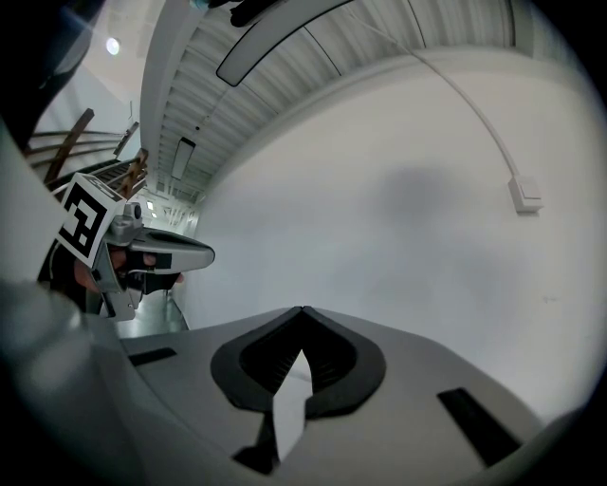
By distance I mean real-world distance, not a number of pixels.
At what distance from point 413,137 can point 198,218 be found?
108.09 inches

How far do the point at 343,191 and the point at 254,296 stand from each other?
2.088 ft

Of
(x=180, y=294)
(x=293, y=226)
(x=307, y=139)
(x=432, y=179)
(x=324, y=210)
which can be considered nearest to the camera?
(x=432, y=179)

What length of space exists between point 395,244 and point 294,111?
1.282 m

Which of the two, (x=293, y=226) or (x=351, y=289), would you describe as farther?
(x=293, y=226)

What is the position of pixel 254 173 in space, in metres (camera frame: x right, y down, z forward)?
(-0.389, -0.521, 1.043)

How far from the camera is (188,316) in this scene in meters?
1.537

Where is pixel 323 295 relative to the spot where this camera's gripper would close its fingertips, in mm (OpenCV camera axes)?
(72, 132, 346)

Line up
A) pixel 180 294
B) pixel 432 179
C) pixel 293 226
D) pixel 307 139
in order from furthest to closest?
1. pixel 180 294
2. pixel 307 139
3. pixel 293 226
4. pixel 432 179

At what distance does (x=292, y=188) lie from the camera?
68.8 centimetres

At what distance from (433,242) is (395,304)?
185mm

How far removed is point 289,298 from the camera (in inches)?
21.21

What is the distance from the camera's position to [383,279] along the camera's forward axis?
35.4cm

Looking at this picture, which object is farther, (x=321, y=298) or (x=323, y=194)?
(x=323, y=194)

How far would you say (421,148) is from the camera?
1.126 ft

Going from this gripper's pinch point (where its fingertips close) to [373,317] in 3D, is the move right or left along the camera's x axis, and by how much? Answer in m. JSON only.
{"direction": "right", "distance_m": 0.195}

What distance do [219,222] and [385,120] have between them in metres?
1.470

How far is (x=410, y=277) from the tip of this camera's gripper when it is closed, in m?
0.347

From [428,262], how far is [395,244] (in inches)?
3.89

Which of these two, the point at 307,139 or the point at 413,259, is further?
the point at 307,139

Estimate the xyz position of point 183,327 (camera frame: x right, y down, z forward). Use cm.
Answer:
(-174.5, 126.9, 152.7)

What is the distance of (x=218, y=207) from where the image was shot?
1450 millimetres

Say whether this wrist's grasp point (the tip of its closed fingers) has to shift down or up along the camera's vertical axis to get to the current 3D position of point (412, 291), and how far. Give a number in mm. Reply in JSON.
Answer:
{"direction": "down", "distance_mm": 79}

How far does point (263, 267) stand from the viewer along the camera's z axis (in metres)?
0.684

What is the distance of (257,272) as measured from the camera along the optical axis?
706mm

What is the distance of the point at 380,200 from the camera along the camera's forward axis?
1.332 feet

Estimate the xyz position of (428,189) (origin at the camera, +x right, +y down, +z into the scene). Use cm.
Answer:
(35.0, -14.1, 32.0)
